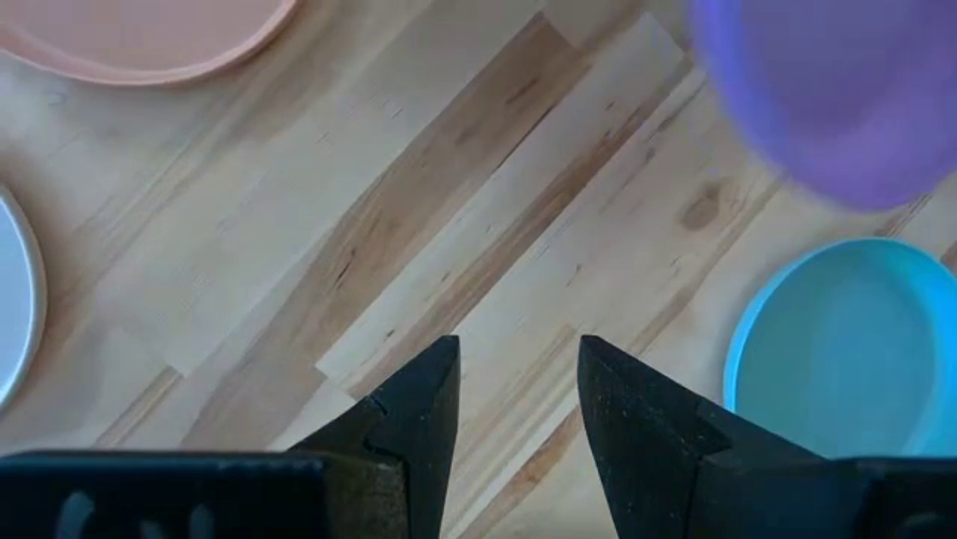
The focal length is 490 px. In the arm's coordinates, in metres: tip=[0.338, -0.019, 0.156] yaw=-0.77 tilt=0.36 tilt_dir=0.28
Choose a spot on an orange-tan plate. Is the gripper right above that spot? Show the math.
Orange-tan plate: at (108, 42)
Going straight down, the gripper lands at: (445, 297)
Error right in the image ~ -0.166 m
Error up in the image ~ 0.128 m
Image right, in the arm's axes = (cos(yaw), sin(yaw)) = (cos(-0.77), sin(-0.77)) = (0.718, -0.696)
Image up, in the arm's axes = (-sin(yaw), cos(yaw)) = (0.696, 0.718)
Move = error right * image right + error up * image up = -0.166 * (0.718, -0.696) + 0.128 * (0.696, 0.718) = (-0.030, 0.207) m
Goal = tip + move = (0.338, -0.019) + (-0.030, 0.207) = (0.308, 0.188) m
Length of the move = sqrt((-0.030)**2 + 0.207**2) = 0.209 m
Lined up (within 0.02 m)? 0.209 >= 0.02, so no
